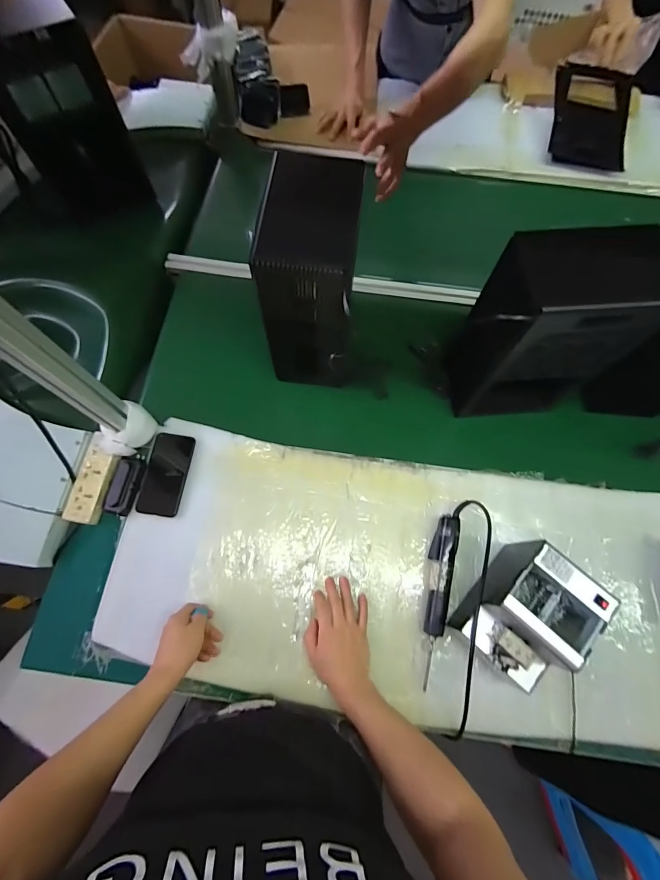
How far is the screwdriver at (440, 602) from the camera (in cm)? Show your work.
Edges: (451, 513), (423, 691)
Physical size across the view: about 30.7 cm
Size in pixels = sqrt((451 - 423)^2 + (691 - 513)^2) = 180 px
Focal length: about 380 px
Depth = focal length * physical size / size in pixels = 380 * 30.7 / 180 = 64.8 cm
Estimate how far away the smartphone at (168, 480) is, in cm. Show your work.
Edges: (176, 434), (154, 515)
Physical size across the view: about 15.9 cm
Size in pixels = sqrt((176 - 154)^2 + (515 - 434)^2) = 84 px
Depth = focal length * physical size / size in pixels = 380 * 15.9 / 84 = 71.9 cm
